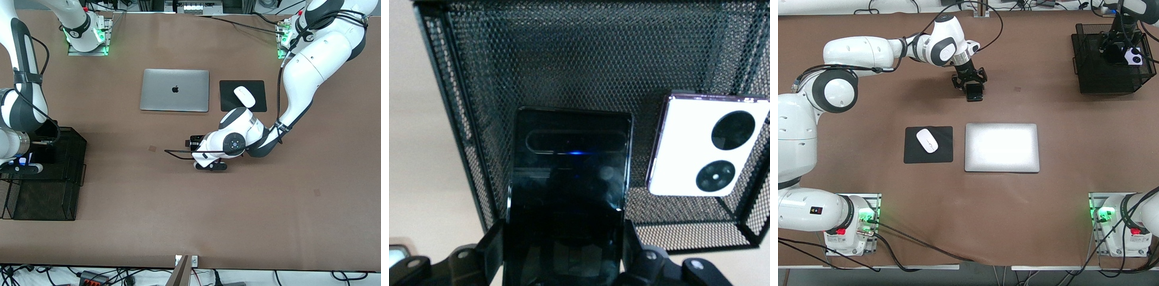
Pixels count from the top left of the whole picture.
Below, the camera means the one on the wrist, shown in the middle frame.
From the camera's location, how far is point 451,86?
14.0 cm

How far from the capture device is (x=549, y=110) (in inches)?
5.40

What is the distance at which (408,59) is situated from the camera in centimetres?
25.9

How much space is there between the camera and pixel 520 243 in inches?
5.61

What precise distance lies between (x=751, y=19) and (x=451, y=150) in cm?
37.5

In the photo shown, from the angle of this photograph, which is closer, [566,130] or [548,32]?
[566,130]

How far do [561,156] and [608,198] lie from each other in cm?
4.0

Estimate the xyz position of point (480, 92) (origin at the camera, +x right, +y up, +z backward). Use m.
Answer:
(-0.075, 0.039, -0.171)

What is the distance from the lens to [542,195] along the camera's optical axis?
0.144 metres

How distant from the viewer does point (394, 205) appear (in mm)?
351

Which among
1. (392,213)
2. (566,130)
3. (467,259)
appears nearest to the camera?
(467,259)

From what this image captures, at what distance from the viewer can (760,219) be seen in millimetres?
212

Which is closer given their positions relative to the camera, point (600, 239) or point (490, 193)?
point (600, 239)

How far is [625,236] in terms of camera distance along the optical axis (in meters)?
0.130

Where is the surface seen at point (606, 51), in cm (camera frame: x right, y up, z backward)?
(3.0, 10.8, -26.8)

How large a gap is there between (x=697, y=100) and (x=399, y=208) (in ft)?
1.420

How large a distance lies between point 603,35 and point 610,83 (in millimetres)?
56

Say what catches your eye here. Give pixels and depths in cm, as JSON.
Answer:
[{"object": "long slim black phone", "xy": [567, 197], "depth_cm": 14.4}, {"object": "pinkish-white phone", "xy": [708, 149], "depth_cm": 16.9}]
